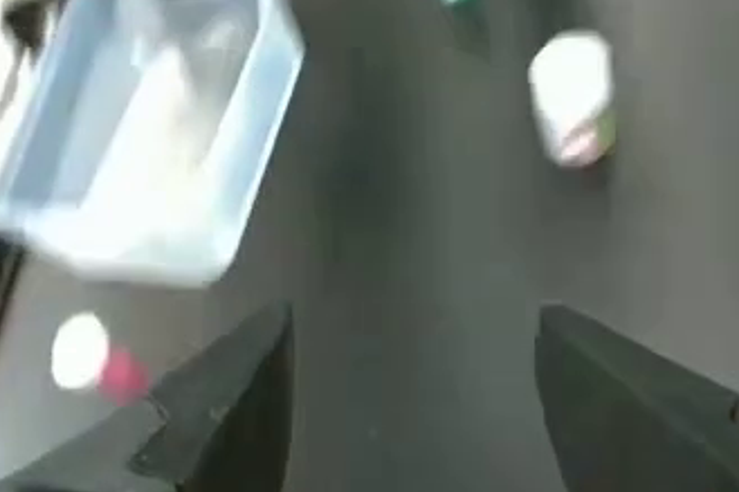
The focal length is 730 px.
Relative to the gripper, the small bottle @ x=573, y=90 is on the right.
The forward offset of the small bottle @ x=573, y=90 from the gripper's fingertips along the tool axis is 23.7cm.
